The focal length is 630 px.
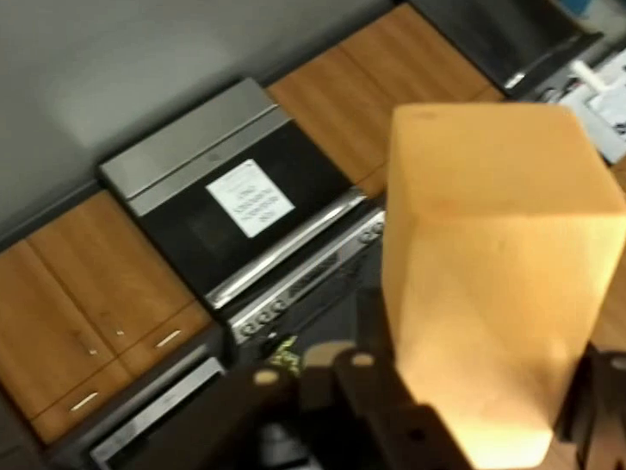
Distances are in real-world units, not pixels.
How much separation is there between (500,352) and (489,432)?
0.023 metres

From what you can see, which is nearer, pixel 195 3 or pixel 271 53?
pixel 195 3

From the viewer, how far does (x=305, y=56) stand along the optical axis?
292.7cm

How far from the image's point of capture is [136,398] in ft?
7.414

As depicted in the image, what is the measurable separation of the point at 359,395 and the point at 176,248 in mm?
2377

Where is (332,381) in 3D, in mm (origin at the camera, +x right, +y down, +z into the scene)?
(4, 29, 122)

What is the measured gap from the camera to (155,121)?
2509 mm

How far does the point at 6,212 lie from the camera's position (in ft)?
7.550

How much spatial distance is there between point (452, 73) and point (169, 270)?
162.5cm

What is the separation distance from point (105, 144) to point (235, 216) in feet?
1.781

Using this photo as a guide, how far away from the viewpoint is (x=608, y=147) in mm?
3639

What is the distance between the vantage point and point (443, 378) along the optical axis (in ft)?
0.437

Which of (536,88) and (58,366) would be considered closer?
(58,366)

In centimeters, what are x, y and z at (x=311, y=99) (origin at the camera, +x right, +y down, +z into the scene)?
(-0.5, -60.7, 287.3)

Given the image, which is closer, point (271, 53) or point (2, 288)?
point (2, 288)

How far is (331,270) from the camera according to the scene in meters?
2.651

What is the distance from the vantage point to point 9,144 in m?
2.065

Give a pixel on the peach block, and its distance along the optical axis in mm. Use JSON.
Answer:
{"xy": [501, 271], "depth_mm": 117}
